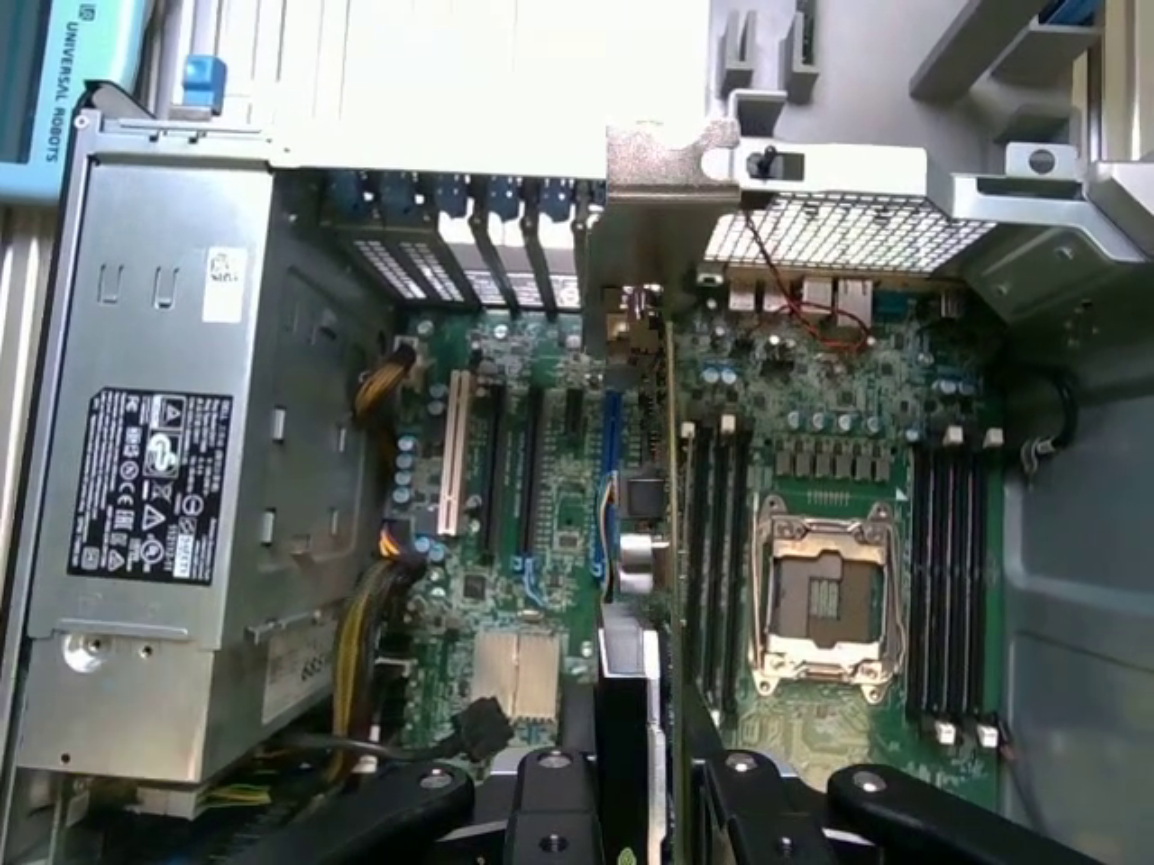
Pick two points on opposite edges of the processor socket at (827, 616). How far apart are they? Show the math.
Actual span ≈ 8.3 cm
Edges: (826, 681), (830, 519)
Span in pixels = sqrt((830 - 826)^2 + (681 - 519)^2) = 162 px
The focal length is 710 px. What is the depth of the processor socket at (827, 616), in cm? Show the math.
Distance = focal length * actual span / span in pixels = 710 * 8.3 / 162 = 36.4 cm
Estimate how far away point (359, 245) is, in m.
0.303
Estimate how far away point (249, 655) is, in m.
0.256
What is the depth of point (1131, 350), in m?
0.282
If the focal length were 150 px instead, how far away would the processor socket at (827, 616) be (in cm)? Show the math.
Distance = focal length * actual span / span in pixels = 150 * 8.3 / 162 = 7.7 cm
